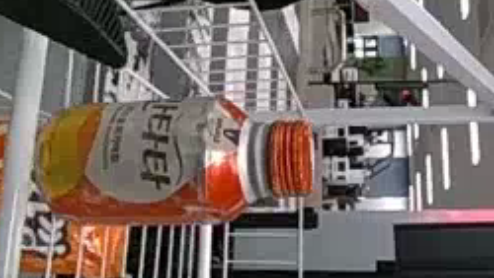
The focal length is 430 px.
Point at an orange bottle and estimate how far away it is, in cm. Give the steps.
Location: (147, 162)
Endpoints: (37, 169), (314, 154)
Apparent size = √((314 - 37)² + (169 - 154)²) = 277 px
Physical size ≈ 12.9 cm
Depth = focal length × physical size / apparent size = 430 × 12.9 / 277 = 20.0 cm
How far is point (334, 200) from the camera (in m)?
7.937
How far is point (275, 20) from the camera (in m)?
5.056
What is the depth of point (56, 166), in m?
0.196
